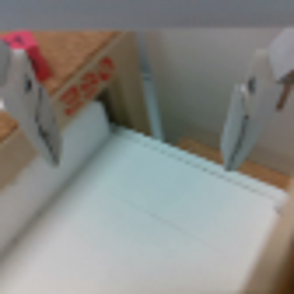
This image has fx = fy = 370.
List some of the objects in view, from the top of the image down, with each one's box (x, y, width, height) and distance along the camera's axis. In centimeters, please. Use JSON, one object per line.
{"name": "pink block", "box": [4, 32, 48, 48], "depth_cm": 33.8}
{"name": "brown wooden box", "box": [0, 32, 150, 157], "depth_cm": 37.2}

